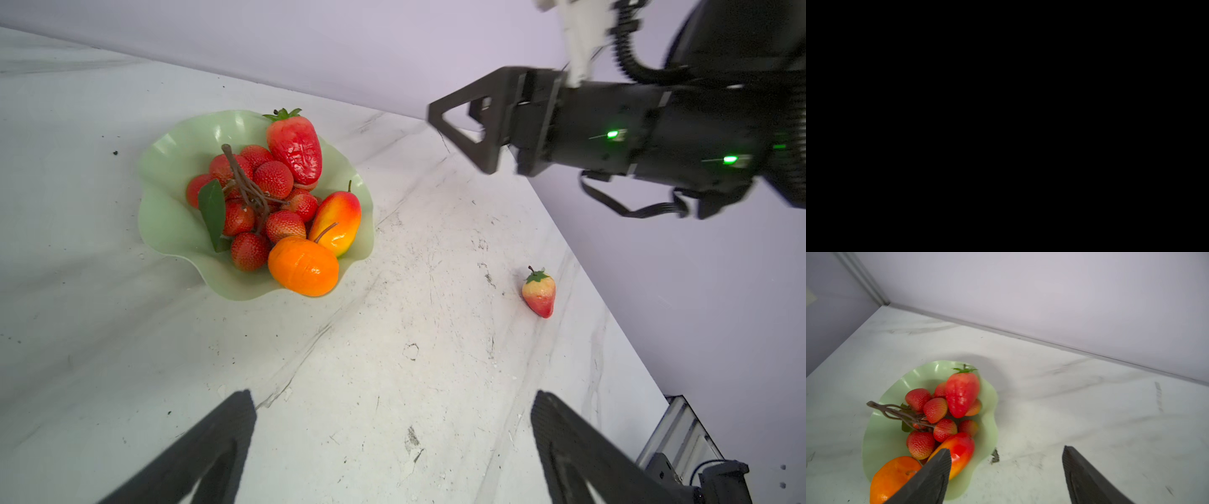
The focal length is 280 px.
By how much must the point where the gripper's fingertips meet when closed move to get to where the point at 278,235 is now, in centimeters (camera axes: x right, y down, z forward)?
(-11.4, -6.1, 18.1)

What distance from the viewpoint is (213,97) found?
399 mm

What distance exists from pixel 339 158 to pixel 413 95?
0.353m

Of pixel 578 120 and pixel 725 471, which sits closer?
pixel 578 120

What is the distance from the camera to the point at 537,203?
74.4 cm

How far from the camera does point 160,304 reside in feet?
0.850

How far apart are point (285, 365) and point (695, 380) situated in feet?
2.726

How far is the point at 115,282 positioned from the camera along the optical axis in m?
0.251

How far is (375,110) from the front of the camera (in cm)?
59.0

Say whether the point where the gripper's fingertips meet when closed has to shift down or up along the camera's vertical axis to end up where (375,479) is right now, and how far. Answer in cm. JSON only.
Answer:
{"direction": "down", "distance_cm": 15.8}

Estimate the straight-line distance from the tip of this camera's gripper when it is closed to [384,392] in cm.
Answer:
24.5

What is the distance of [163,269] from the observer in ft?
0.896

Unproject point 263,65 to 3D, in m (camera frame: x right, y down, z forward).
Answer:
(-0.222, -0.283, 0.474)

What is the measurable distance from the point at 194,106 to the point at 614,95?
46.3 cm

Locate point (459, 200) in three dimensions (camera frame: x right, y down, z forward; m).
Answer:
(0.129, -0.089, 0.579)

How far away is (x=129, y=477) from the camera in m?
0.202

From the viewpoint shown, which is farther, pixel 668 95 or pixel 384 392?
pixel 384 392

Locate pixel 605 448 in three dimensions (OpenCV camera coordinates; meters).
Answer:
(0.050, 0.045, 0.068)

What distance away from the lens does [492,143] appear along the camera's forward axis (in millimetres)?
206

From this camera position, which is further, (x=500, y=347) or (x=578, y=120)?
(x=500, y=347)

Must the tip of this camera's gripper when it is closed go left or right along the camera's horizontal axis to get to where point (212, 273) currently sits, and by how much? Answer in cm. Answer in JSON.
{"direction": "left", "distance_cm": 15.5}

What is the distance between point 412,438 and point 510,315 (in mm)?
259

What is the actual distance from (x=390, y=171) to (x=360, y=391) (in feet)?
1.134

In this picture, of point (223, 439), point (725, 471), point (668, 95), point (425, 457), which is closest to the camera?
point (223, 439)

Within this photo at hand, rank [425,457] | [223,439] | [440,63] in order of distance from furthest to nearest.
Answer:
[440,63]
[425,457]
[223,439]

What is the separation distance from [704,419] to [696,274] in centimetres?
28.5

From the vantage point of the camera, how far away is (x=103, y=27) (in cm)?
36.7
